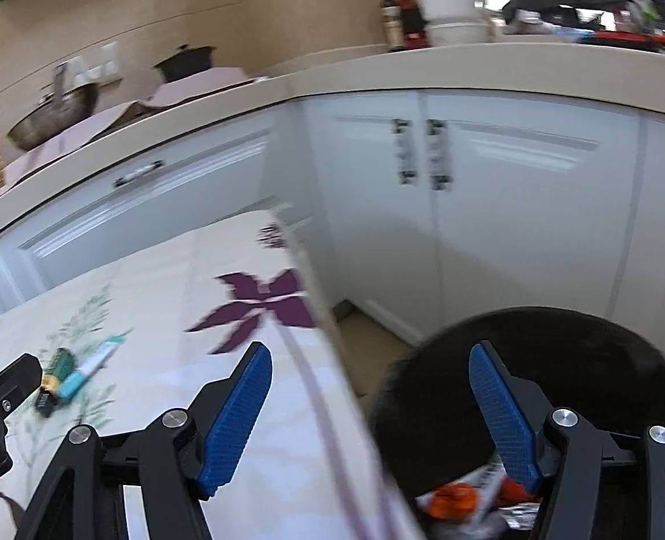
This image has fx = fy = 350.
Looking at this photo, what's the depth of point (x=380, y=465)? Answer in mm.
157 millimeters from the camera.
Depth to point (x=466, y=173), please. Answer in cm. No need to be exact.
50 centimeters or so.
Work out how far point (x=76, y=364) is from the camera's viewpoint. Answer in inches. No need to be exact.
Looks like 11 inches.
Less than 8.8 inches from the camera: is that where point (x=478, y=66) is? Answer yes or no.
No
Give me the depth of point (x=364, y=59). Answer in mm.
Point (x=364, y=59) sits about 527 millimeters away.
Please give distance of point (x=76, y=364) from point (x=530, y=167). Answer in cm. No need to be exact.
roughly 57 centimeters
